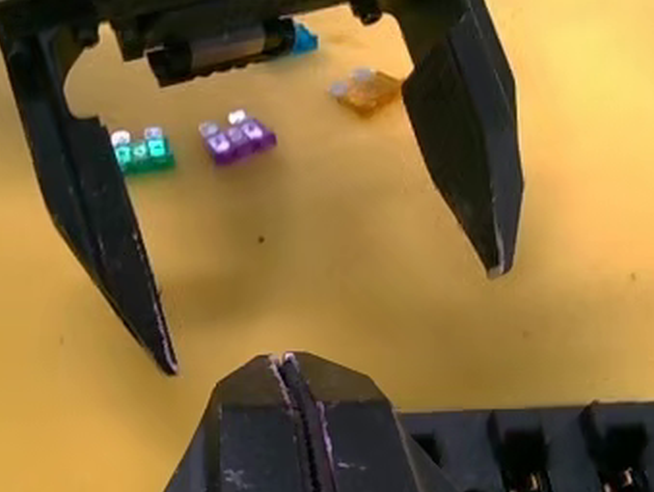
Would you say the spot at (637, 303) or the purple fuse located at (236, 137) is farther from the camera?
purple fuse located at (236, 137)

Please tell me the depth of the amber fuse located at (365, 89) as seen from the camera. [m] Leave out the unit.
0.259

The green fuse located at (143, 151) is how far from the camera (m)? Leave out the unit.
0.234

Which of the spot at (218, 170) and the spot at (327, 56) is at the front, depth-wise?
spot at (218, 170)

what depth is the spot at (350, 298) at
[m] Leave out the unit.
0.202

Given 0.08 meters, is the spot at (166, 68) nearer the camera than that? Write 1 for yes and 0 for no.
0

What is the depth value of the spot at (641, 290) (m)? Leave out the unit.
0.208

Measure the purple fuse located at (236, 137) to the amber fuse located at (365, 89), straight line. [m] Leave out the unit.
0.049

